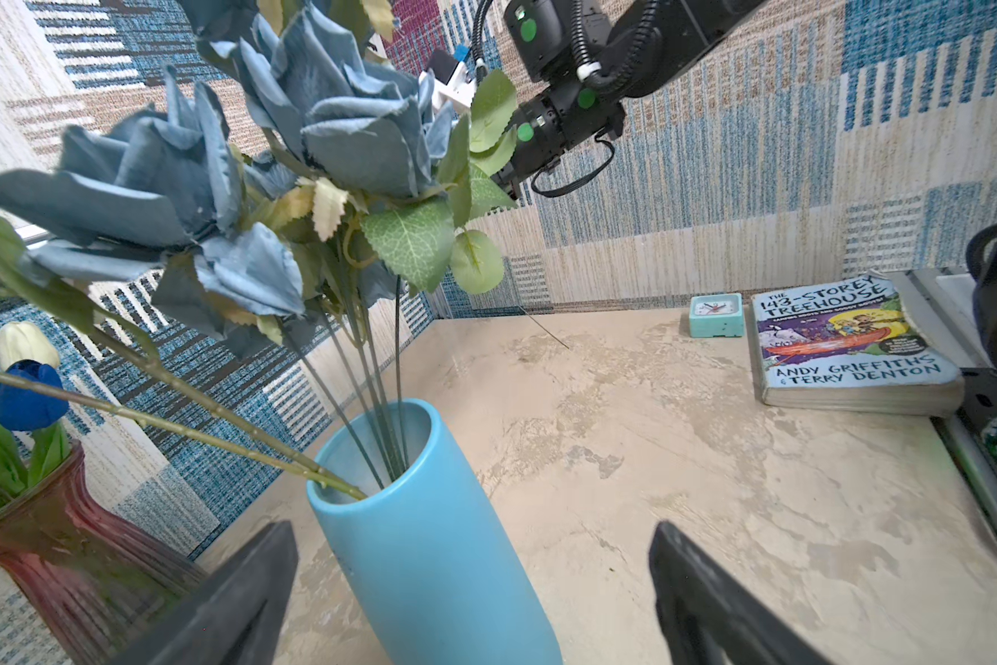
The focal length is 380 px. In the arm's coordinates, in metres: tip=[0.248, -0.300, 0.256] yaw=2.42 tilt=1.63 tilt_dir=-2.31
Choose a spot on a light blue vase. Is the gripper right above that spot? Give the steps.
Light blue vase: at (430, 566)
Where the gripper would land: below the picture
Offset right in the picture ≈ -0.039 m
Offset up in the picture ≈ 0.049 m
Picture right, in the arm's axes = (cos(yaw), sin(yaw)) = (cos(2.42), sin(2.42)) = (-0.751, 0.661)
Picture up, in the arm's axes = (-sin(yaw), cos(yaw)) = (-0.661, -0.751)
Move = offset right × picture right + offset up × picture up = -0.039 × (-0.751, 0.661) + 0.049 × (-0.661, -0.751) = (-0.003, -0.063) m
Target = tip + move = (0.248, -0.300) + (-0.003, -0.063) = (0.245, -0.363) m
Length of the move = √((-0.003)² + (-0.063)²) = 0.063 m
Lined up (within 0.02 m)? 0.063 ≥ 0.02, so no
